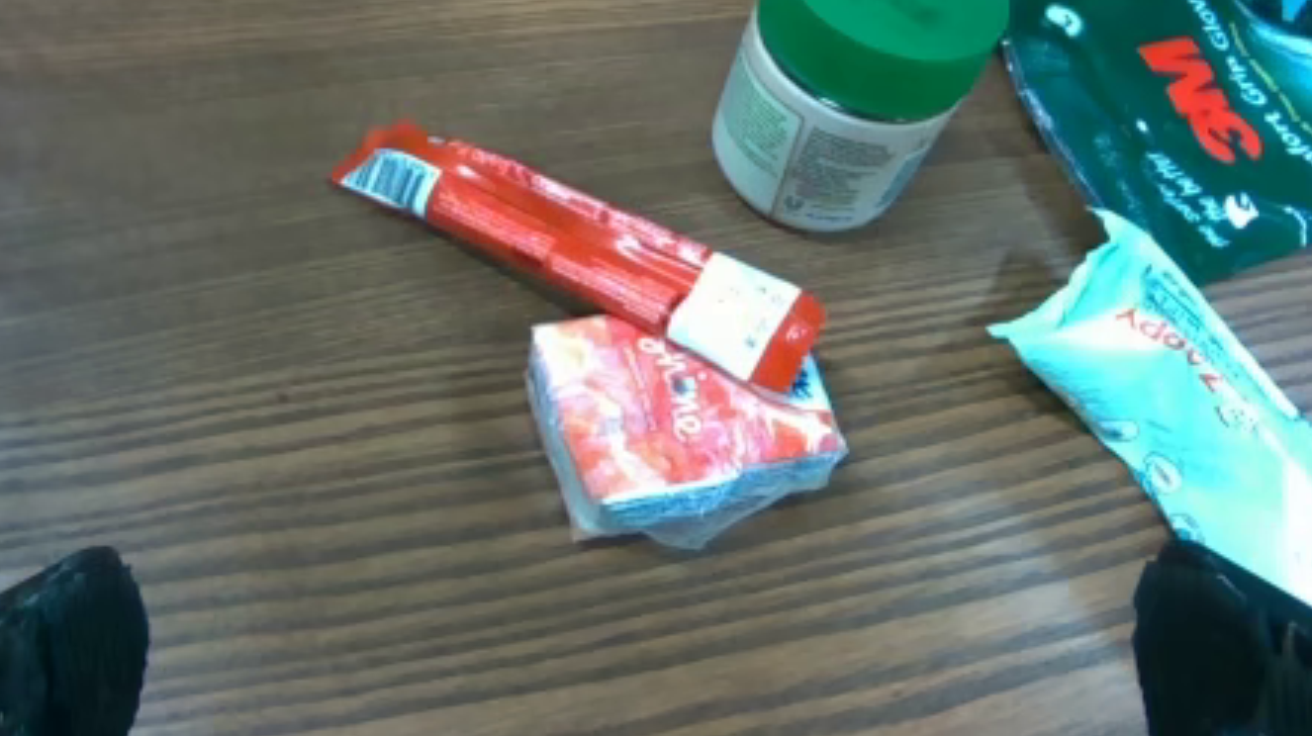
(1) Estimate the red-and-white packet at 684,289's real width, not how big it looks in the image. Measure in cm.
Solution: Roughly 2.5 cm.
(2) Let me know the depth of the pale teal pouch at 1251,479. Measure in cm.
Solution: Roughly 27.1 cm.
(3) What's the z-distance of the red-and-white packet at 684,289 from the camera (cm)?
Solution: Roughly 25.2 cm.
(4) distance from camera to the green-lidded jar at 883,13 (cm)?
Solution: Roughly 25.4 cm.
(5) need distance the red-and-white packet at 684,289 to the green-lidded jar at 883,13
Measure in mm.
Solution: Roughly 90 mm.
